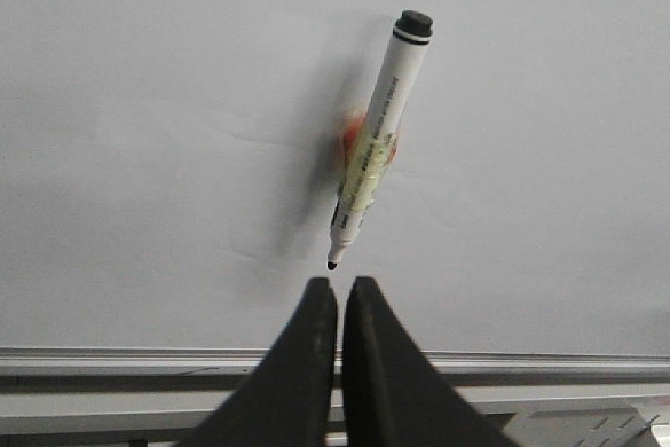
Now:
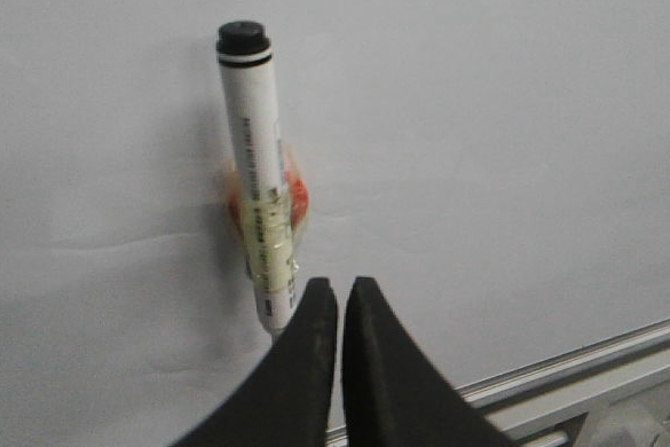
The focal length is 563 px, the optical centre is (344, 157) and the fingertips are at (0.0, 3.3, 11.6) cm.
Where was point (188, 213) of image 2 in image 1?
[310, 136]
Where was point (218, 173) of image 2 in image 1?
[341, 113]
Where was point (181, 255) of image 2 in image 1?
[292, 164]
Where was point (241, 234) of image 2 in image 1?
[346, 162]
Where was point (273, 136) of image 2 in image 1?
[405, 98]
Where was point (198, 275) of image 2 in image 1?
[296, 184]
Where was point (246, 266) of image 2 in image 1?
[339, 186]
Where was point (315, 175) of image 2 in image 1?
[404, 140]
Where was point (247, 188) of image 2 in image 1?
[373, 128]
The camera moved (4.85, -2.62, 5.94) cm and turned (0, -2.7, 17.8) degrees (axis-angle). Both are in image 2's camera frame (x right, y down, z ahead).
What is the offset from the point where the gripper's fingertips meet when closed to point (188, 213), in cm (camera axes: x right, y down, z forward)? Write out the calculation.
Match in image 1: (310, 136)
Lens distortion: small
Without the rotation = (310, 136) rotated by (0, 2.7, -17.8) degrees = (331, 143)
Disparity in x = 331 - 188 = 143 px
Pixels from centre = 331 - 344 = -13 px
Depth = (focal length * move right - pixels from centre * move ahead) / disparity = (563 * 4.85 - (-13) * 5.94) / 143 = (2730.55 - (-77.22)) / 143 = 2807.77 / 143 = 19.6 cm
Right of the camera = (x - centre x) * depth / focal length = (188 - 344) * 19.6 / 563 = -5.4 cm
Down from the camera = (y - centre y) * depth / focal length = (213 - 157) * 19.6 / 563 = 1.9 cm
Offset = (right, down, depth) - fingertips = (-5.4, 1.9, 19.6) - (0.0, 3.3, 11.6) = (-5.4, -1.4, 8.0) cm
If I closed now, would that point be between the fingertips? no
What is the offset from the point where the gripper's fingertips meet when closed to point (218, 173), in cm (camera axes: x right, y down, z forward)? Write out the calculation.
Match in image 1: (341, 113)
Lens distortion: small
Without the rotation = (341, 113) rotated by (0, 2.7, -17.8) degrees = (354, 112)
Disparity in x = 354 - 218 = 136 px
Pixels from centre = 354 - 344 = 10 px
Depth = (focal length * move right - pixels from centre * move ahead) / disparity = (563 * 4.85 - 10 * 5.94) / 136 = (2730.55 - 59.4) / 136 = 2671.15 / 136 = 19.6 cm
Right of the camera = (x - centre x) * depth / focal length = (218 - 344) * 19.6 / 563 = -4.4 cm
Down from the camera = (y - centre y) * depth / focal length = (173 - 157) * 19.6 / 563 = 0.6 cm
Offset = (right, down, depth) - fingertips = (-4.4, 0.6, 19.6) - (0.0, 3.3, 11.6) = (-4.4, -2.7, 8.0) cm
If I closed now, would that point be between the fingertips? no
